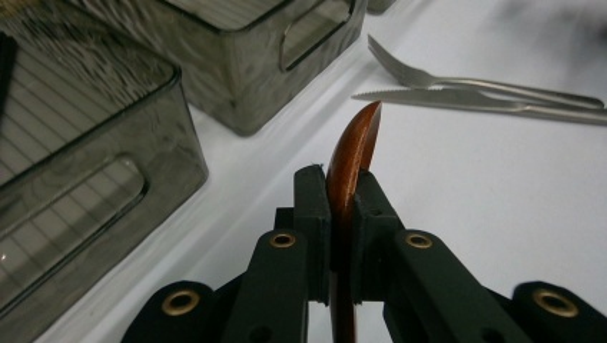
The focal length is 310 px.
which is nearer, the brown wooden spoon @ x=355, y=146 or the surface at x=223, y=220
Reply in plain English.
The brown wooden spoon @ x=355, y=146, it seems.

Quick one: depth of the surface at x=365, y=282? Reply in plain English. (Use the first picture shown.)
That's 8.0 centimetres.

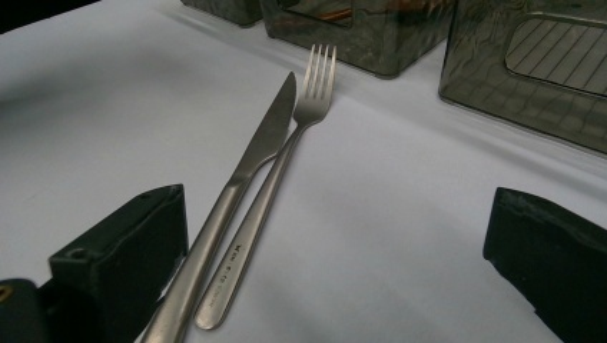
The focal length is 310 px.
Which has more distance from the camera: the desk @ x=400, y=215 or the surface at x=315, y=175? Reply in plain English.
That's the surface at x=315, y=175.

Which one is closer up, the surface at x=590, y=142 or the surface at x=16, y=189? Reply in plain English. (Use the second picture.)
The surface at x=590, y=142 is closer.

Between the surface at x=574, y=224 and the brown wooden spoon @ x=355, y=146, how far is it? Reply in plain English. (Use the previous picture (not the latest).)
approx 18.0 centimetres

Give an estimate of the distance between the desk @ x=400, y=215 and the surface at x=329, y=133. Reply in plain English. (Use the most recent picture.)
approx 7.1 centimetres

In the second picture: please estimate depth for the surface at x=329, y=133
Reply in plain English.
19.7 centimetres or so.

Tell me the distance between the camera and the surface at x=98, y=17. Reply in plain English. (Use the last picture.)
It's roughly 42.4 centimetres from the lens.

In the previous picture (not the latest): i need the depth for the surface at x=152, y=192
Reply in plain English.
Close to 14.9 centimetres.

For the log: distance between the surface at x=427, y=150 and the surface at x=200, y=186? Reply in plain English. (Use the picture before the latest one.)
About 14.9 centimetres, straight-line.

